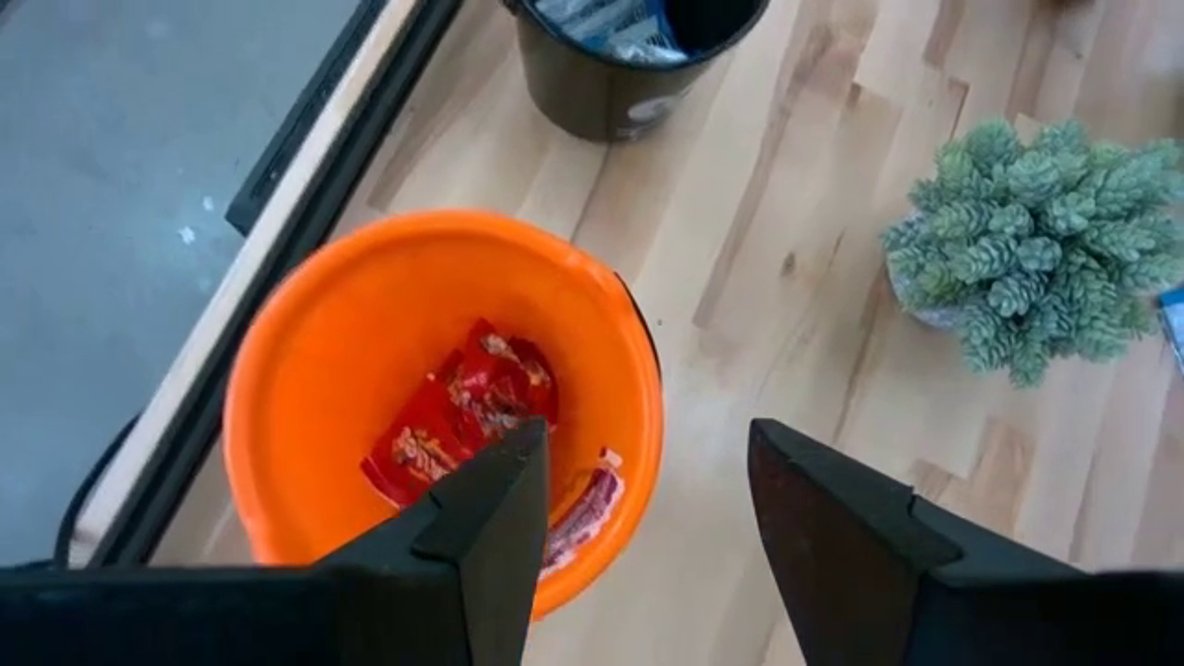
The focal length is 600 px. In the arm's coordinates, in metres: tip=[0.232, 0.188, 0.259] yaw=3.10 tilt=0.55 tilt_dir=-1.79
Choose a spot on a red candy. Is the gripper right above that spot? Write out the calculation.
Red candy: pixel (459, 407)
Spot straight below the gripper: (576, 452)
Error right in the image ≈ -0.061 m
Error up in the image ≈ 0.022 m
Image right, in the arm's axes = (cos(yaw), sin(yaw)) = (cos(3.10), sin(3.10)) = (-0.999, 0.042)
Image up, in the arm's axes = (-sin(yaw), cos(yaw)) = (-0.042, -0.999)
Move = error right × image right + error up × image up = -0.061 × (-0.999, 0.042) + 0.022 × (-0.042, -0.999) = (0.060, -0.025) m
Goal = tip + move = (0.232, 0.188) + (0.060, -0.025) = (0.292, 0.163) m
Length of the move = √(0.060² + (-0.025)²) = 0.065 m
Lined up (within 0.02 m)? 0.065 ≥ 0.02, so no
